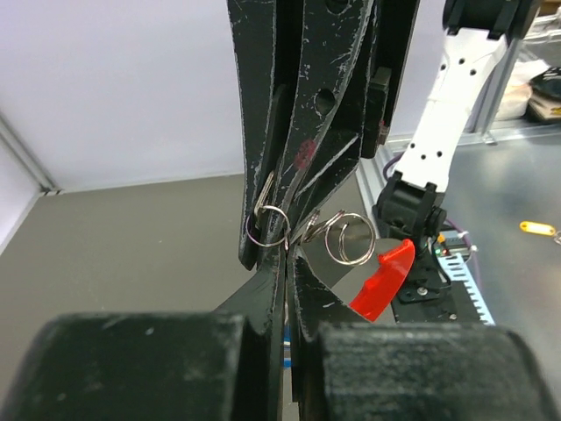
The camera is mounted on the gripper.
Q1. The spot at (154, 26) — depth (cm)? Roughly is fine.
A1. Approx. 59 centimetres

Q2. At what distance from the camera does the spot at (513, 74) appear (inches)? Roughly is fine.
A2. Approx. 29 inches

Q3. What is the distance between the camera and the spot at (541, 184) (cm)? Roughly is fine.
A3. Approx. 63 centimetres

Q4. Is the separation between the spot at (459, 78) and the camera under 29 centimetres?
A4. No

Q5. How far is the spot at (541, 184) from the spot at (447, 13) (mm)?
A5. Approx. 407 millimetres

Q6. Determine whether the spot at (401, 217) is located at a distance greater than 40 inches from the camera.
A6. No

